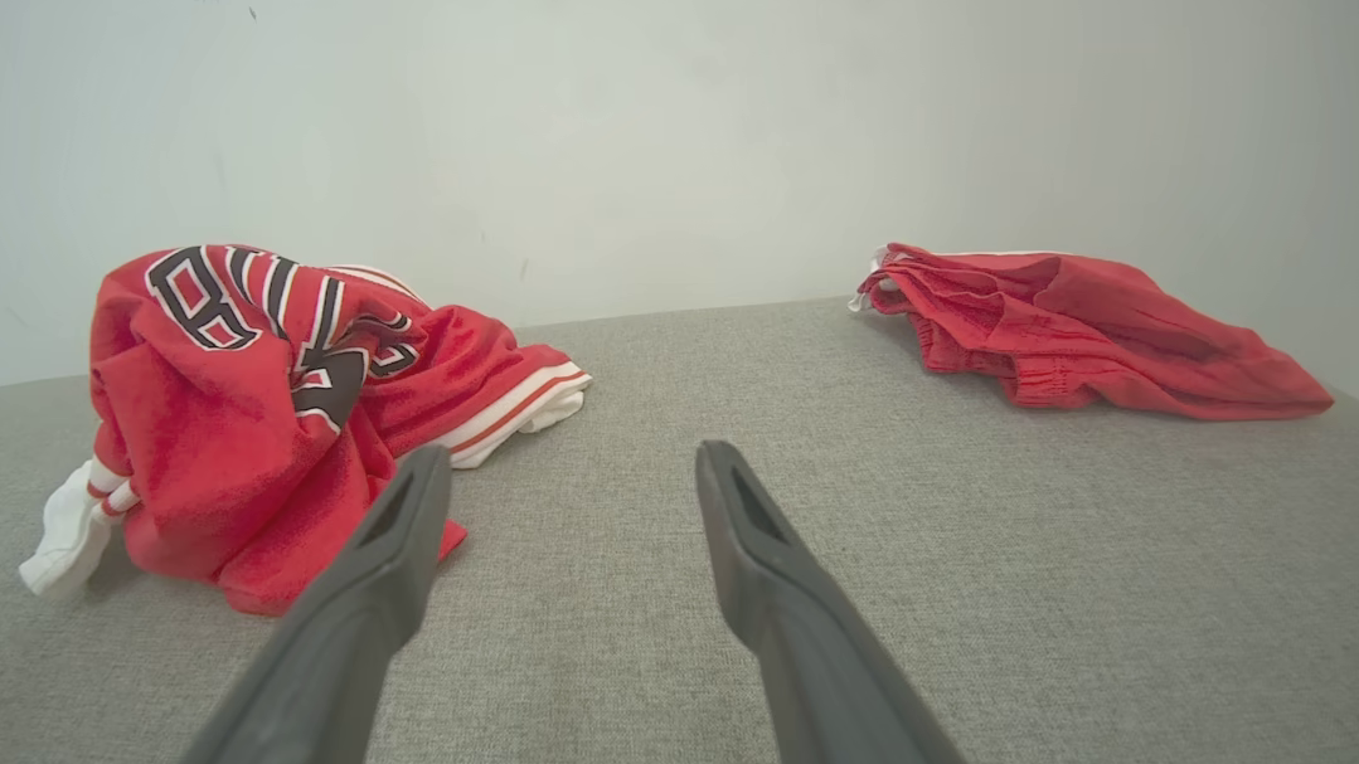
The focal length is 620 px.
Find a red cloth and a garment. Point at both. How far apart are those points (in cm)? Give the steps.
Red cloth: at (1062, 324), depth ≈ 27.0 cm
Garment: at (284, 370), depth ≈ 21.2 cm
Gap across the image ≈ 31.7 cm
Depth gap = 27.0 - 21.2 = 5.8 cm
Straight-line distance = √(gap across the image² + depth gap²) = √(31.7² + 5.8²) = 32.2 cm
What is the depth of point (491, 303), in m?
0.62
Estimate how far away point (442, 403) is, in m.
0.27
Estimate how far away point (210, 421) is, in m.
0.20
